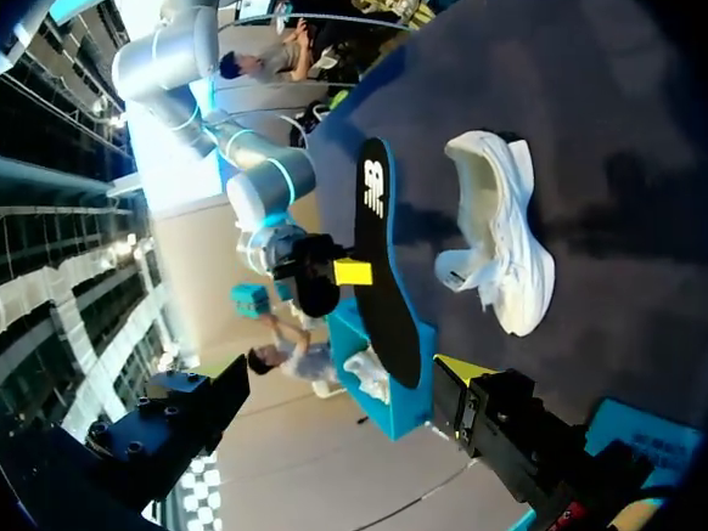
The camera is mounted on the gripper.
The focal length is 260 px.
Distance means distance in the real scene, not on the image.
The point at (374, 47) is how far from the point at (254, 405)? approximately 133.6 inches
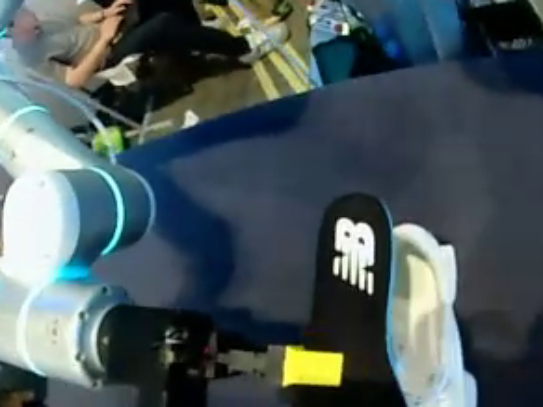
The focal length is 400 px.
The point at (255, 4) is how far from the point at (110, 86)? approximately 35.0 inches
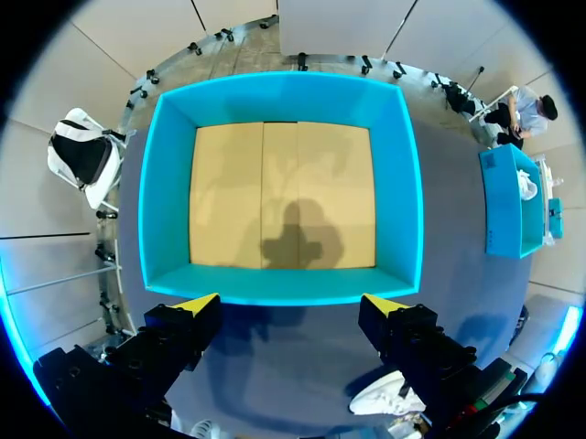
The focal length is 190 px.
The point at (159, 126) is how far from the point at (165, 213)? approximately 5.5 inches
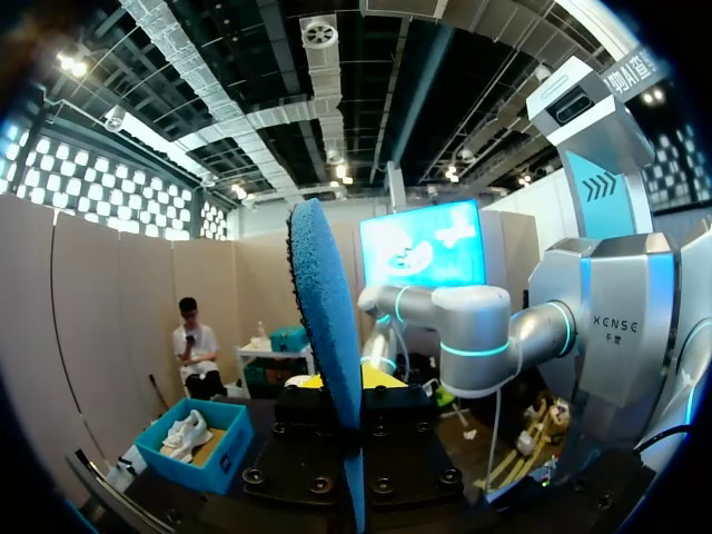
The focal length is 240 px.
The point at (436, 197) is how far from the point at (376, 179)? approximately 81.3 inches
